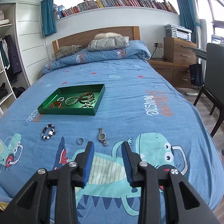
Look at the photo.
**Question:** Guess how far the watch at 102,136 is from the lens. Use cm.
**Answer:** about 30.4 cm

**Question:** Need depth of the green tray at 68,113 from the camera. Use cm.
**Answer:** about 40.2 cm

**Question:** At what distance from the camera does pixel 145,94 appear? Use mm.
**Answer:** about 485 mm

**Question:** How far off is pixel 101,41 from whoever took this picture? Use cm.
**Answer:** about 114.6 cm

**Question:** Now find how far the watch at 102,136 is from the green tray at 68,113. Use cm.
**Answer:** about 19.2 cm

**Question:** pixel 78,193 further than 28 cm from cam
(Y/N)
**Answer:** N

